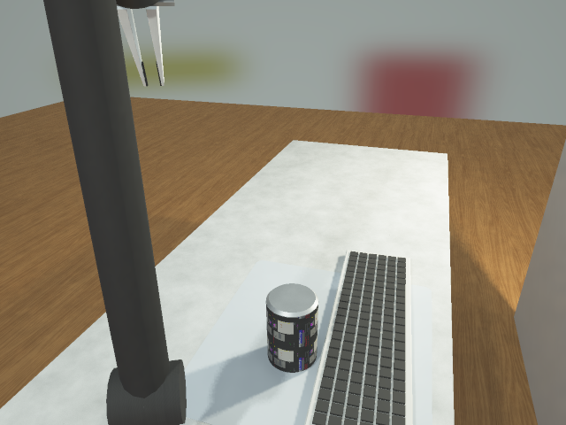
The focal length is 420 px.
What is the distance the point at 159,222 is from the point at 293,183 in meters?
1.409

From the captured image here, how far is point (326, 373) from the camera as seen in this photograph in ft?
1.941

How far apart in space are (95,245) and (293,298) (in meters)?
0.322

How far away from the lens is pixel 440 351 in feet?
2.135

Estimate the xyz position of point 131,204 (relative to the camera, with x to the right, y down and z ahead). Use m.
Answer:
(-0.115, -0.006, 0.322)

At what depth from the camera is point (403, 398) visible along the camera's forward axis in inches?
21.74

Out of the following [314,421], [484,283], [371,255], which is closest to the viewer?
[314,421]

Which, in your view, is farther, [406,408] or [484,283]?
[484,283]

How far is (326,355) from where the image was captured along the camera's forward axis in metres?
0.625

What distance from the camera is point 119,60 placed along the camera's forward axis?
295 mm

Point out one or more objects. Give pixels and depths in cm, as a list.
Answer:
- keyboard (367, 346): 64.1 cm
- can (292, 327): 57.2 cm

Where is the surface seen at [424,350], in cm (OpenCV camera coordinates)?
(21.8, 21.2, 65.2)

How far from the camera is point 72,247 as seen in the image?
2.207m

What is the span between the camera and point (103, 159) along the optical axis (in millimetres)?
301

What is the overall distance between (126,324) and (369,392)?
1.161ft

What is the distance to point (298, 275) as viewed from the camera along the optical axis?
833mm

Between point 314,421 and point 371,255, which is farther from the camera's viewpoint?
point 371,255

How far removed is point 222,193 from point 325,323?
218.6 cm
